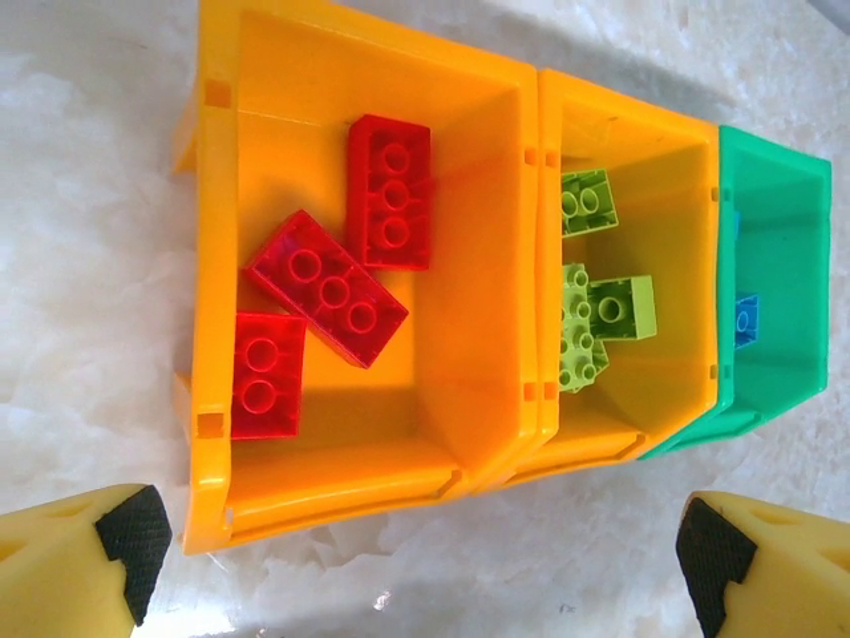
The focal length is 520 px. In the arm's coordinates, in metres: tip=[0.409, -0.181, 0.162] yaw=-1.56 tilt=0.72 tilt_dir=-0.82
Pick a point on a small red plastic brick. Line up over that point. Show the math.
Small red plastic brick: pixel (302, 266)
Going straight down, the gripper lands at: (244, 415)
Gap right in the image ≈ 0.023 m
Gap up in the image ≈ 0.058 m
Image right, in the arm's axes = (cos(yaw), sin(yaw)) = (cos(-1.56), sin(-1.56)) = (0.011, -1.000)
Image up, in the arm's axes = (-sin(yaw), cos(yaw)) = (1.000, 0.011)
Move = gap right * image right + gap up * image up = 0.023 * (0.011, -1.000) + 0.058 * (1.000, 0.011) = (0.058, -0.022) m
New position = tip + move = (0.409, -0.181) + (0.058, -0.022) = (0.467, -0.203) m
Length of the move = sqrt(0.058^2 + (-0.022)^2) = 0.062 m
Lined up before the move (within 0.02 m)? 0.062 >= 0.02, so no
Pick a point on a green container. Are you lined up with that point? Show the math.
Green container: pixel (777, 186)
Going straight down, the gripper lands at: (244, 415)
Gap right in the image ≈ 0.309 m
Gap up in the image ≈ 0.122 m
Image right, in the arm's axes = (cos(yaw), sin(yaw)) = (cos(-1.56), sin(-1.56)) = (0.011, -1.000)
Image up, in the arm's axes = (-sin(yaw), cos(yaw)) = (1.000, 0.011)
Move = gap right * image right + gap up * image up = 0.309 * (0.011, -1.000) + 0.122 * (1.000, 0.011) = (0.125, -0.308) m
New position = tip + move = (0.409, -0.181) + (0.125, -0.308) = (0.534, -0.489) m
Length of the move = sqrt(0.125^2 + (-0.308)^2) = 0.332 m
Lined up (within 0.02 m)? 0.332 >= 0.02, so no
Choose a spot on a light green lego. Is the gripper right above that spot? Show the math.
Light green lego: pixel (589, 212)
Going straight down, the gripper lands at: (244, 415)
Gap right in the image ≈ 0.170 m
Gap up in the image ≈ 0.094 m
Image right, in the arm's axes = (cos(yaw), sin(yaw)) = (cos(-1.56), sin(-1.56)) = (0.011, -1.000)
Image up, in the arm's axes = (-sin(yaw), cos(yaw)) = (1.000, 0.011)
Move = gap right * image right + gap up * image up = 0.170 * (0.011, -1.000) + 0.094 * (1.000, 0.011) = (0.096, -0.169) m
New position = tip + move = (0.409, -0.181) + (0.096, -0.169) = (0.505, -0.350) m
Length of the move = sqrt(0.096^2 + (-0.169)^2) = 0.194 m
Lined up (within 0.02 m)? 0.194 >= 0.02, so no
